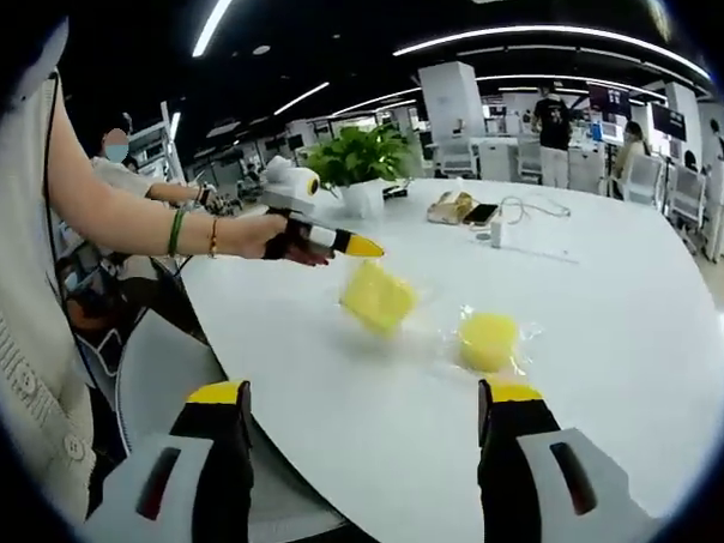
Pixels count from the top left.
Operator: I need to know: is the yellow blocks near (487, 341) over 0.5 m from the camera? Reply YES or NO.
Robot: NO.
Operator: What is the depth value of point (502, 120)? Round it.
Robot: Approximately 4.2 m.
Operator: Let me know the depth of point (219, 79). Round it.
Robot: Approximately 2.6 m.
